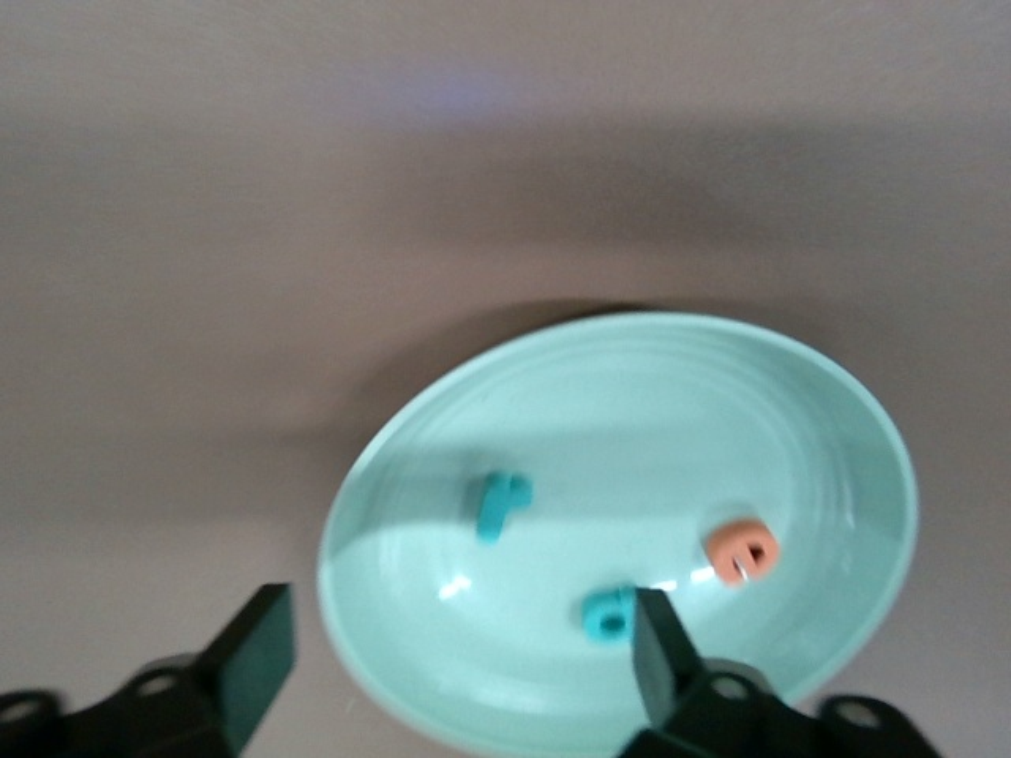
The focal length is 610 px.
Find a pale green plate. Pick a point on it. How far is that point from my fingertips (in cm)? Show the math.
Where the fingertips would meet: pixel (469, 603), depth ≈ 16.4 cm
Pale green plate: pixel (632, 395), depth ≈ 19.9 cm
Forward = object depth − fingertip depth = 19.9 − 16.4 = 3.5 cm
Right of the fingertips ≈ 5.1 cm
Down from the fingertips ≈ -5.5 cm
Distance = √(forward² + right² + down²) = √(3.5² + 5.1² + (-5.5)²) = 8.3 cm
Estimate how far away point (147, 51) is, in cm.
15.3
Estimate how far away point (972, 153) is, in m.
0.17
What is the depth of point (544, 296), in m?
0.19
